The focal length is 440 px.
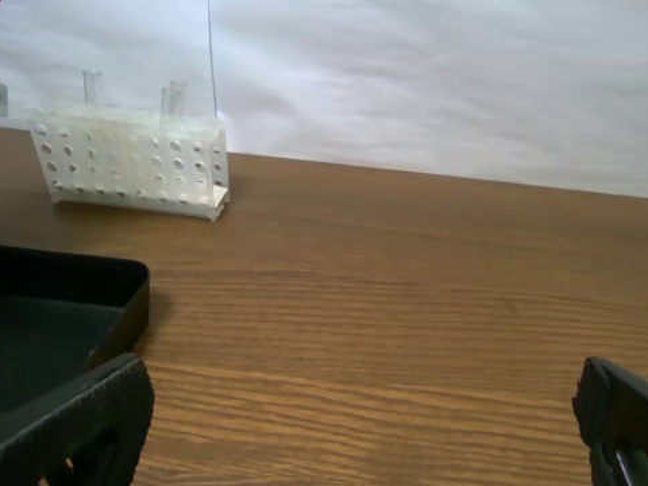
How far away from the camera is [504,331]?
0.364m

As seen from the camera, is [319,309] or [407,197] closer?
[319,309]

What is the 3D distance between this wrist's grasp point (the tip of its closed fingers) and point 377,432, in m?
0.203

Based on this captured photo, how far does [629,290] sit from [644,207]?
9.66 inches

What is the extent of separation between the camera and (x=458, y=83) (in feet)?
1.849

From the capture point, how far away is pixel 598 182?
0.618m

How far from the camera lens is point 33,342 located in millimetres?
330

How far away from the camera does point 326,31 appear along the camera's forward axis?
546 millimetres

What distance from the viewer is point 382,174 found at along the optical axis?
621mm

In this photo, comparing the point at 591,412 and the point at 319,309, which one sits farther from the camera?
the point at 319,309

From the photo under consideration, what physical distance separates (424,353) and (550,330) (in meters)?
0.122

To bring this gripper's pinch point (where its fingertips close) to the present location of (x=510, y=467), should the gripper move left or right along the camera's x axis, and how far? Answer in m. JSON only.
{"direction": "right", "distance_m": 0.106}

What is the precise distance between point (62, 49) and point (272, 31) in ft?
0.877

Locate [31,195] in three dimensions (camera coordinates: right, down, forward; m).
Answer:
(-0.317, -0.052, 0.508)

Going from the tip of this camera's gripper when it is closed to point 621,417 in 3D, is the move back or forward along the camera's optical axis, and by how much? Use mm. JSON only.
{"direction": "back", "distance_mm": 22}

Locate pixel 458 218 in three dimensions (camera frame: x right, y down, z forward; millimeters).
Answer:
(165, -31, 529)

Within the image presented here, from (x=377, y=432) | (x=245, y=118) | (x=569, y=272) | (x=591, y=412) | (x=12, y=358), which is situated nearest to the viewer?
(x=591, y=412)

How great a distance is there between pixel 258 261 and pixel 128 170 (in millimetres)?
170

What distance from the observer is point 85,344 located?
330 mm

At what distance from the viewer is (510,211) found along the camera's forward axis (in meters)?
0.556

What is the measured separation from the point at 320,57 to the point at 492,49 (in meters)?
0.215

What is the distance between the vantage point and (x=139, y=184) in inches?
18.89

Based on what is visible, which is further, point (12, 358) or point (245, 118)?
point (245, 118)

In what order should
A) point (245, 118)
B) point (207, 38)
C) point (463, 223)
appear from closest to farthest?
point (463, 223) → point (207, 38) → point (245, 118)

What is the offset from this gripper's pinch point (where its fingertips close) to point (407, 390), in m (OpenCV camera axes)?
(0.050, 0.073, 0.209)

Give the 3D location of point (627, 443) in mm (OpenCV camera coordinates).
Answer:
(57, 38, 77)

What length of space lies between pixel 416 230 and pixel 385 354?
0.650ft
